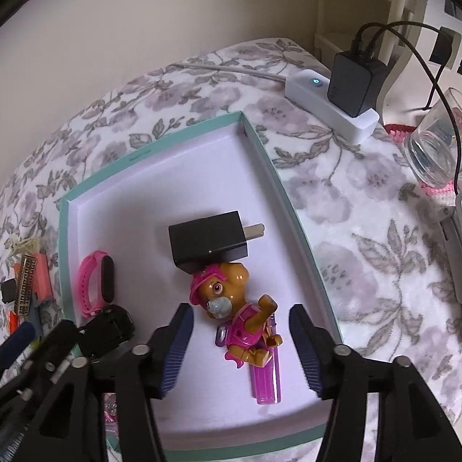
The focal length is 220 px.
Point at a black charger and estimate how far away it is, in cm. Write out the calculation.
Location: (208, 243)
Endpoints: (171, 252), (264, 229)
Apparent size = √((264 − 171)² + (252 − 229)²) = 96 px
Actual size ≈ 6.7 cm
Distance from the camera = focal length × actual size / apparent size = 220 × 6.7 / 96 = 15.4 cm
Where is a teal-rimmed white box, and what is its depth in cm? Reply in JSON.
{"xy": [261, 151], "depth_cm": 18.1}
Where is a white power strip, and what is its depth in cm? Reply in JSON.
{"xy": [319, 105], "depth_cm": 19.3}
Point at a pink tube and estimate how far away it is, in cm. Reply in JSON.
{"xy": [267, 383], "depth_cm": 14.5}
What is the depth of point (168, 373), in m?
0.07
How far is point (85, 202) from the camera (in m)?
0.22
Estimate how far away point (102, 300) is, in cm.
16.7
